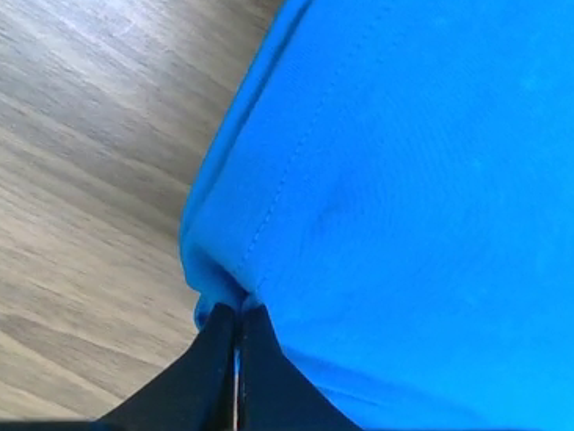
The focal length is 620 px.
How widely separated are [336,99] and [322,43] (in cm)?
1.3

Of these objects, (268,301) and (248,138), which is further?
(268,301)

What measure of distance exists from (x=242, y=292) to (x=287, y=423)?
0.293 feet

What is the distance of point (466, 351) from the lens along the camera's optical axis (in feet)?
0.604

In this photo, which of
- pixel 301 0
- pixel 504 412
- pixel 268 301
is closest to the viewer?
pixel 301 0

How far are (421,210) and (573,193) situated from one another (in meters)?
0.039

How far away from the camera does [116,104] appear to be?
0.140m

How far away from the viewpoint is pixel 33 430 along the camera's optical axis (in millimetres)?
32

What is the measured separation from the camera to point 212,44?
0.134 meters

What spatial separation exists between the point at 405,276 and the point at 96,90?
0.092 m

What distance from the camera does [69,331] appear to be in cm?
17.4

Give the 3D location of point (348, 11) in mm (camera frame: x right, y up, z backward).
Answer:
(13, 43, -132)

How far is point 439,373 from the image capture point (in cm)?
18.9

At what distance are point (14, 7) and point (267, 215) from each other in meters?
0.073

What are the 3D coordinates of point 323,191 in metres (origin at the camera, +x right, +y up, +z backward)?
(0.009, 0.006, -0.153)

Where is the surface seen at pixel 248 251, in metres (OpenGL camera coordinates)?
(-0.010, -0.009, -0.160)

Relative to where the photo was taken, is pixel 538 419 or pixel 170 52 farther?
pixel 538 419

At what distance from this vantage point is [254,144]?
0.481 feet

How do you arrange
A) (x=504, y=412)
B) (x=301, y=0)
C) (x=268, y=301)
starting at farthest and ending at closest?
(x=504, y=412) > (x=268, y=301) > (x=301, y=0)

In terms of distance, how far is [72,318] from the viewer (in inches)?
6.77

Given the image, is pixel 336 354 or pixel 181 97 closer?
pixel 181 97

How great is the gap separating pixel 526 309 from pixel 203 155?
0.101 meters

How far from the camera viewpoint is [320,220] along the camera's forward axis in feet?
0.514
